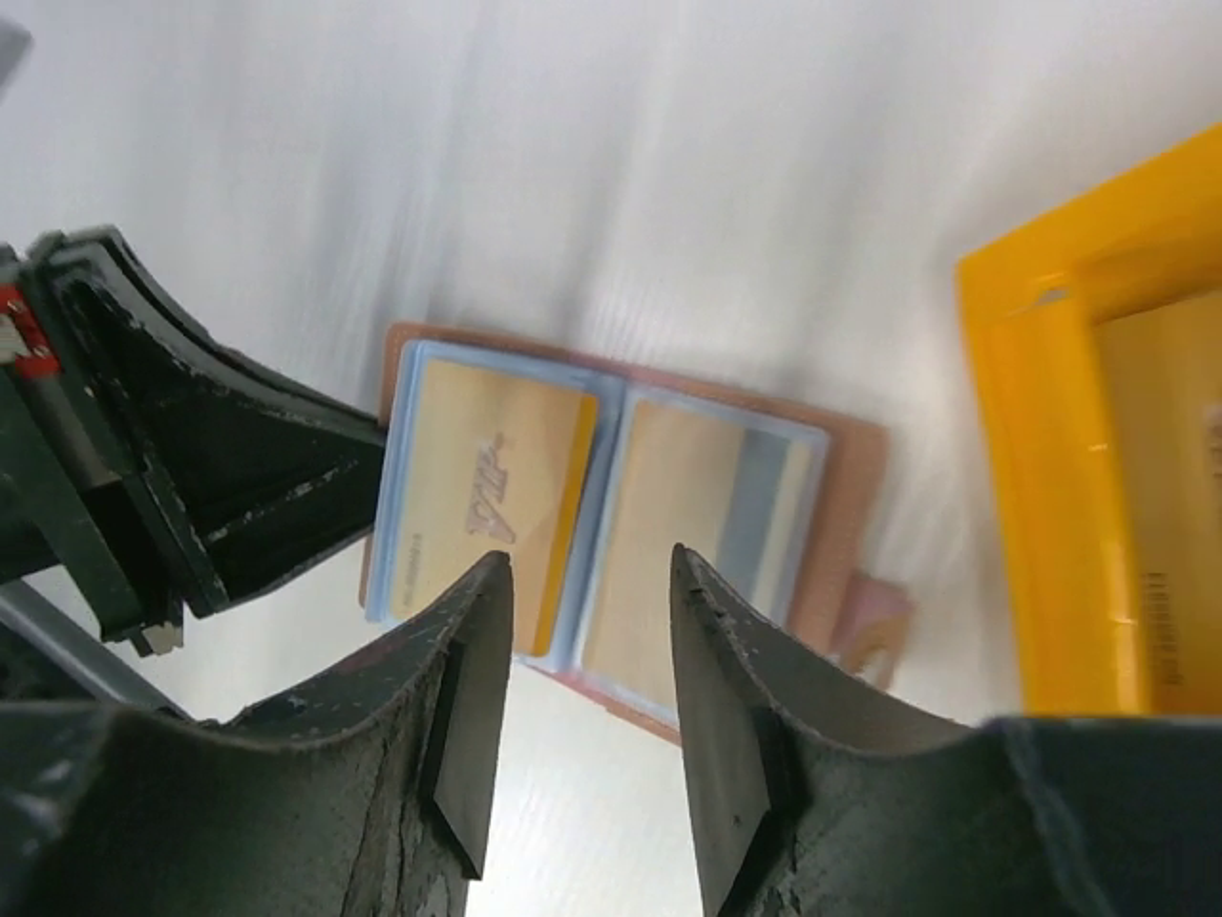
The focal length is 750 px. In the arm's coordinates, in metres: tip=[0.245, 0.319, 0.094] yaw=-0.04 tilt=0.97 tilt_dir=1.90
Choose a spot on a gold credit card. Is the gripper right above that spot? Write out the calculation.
Gold credit card: pixel (499, 463)
Where the gripper would land: (704, 540)
Gap right in the image ≈ -0.061 m
Gap up in the image ≈ 0.021 m
Image right, in the arm's axes = (cos(yaw), sin(yaw)) = (cos(-0.04), sin(-0.04)) = (0.999, -0.040)
Image up, in the arm's axes = (-sin(yaw), cos(yaw)) = (0.040, 0.999)
Move = gap right × image right + gap up × image up = -0.061 × (0.999, -0.040) + 0.021 × (0.040, 0.999) = (-0.060, 0.023) m
Target = tip + move = (0.245, 0.319) + (-0.060, 0.023) = (0.185, 0.342) m
Distance to move = √((-0.060)² + 0.023²) = 0.064 m
Lined up (within 0.02 m)? 0.064 ≥ 0.02, so no
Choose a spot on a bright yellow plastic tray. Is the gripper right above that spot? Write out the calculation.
Bright yellow plastic tray: pixel (1135, 247)
Where the gripper would land: (704, 540)
Gap right in the image ≈ 0.093 m
Gap up in the image ≈ 0.057 m
Image right, in the arm's axes = (cos(yaw), sin(yaw)) = (cos(-0.04), sin(-0.04)) = (0.999, -0.040)
Image up, in the arm's axes = (-sin(yaw), cos(yaw)) = (0.040, 0.999)
Move = gap right × image right + gap up × image up = 0.093 × (0.999, -0.040) + 0.057 × (0.040, 0.999) = (0.095, 0.053) m
Target = tip + move = (0.245, 0.319) + (0.095, 0.053) = (0.340, 0.372) m
Distance to move = √(0.095² + 0.053²) = 0.109 m
Lined up (within 0.02 m)? 0.109 ≥ 0.02, so no
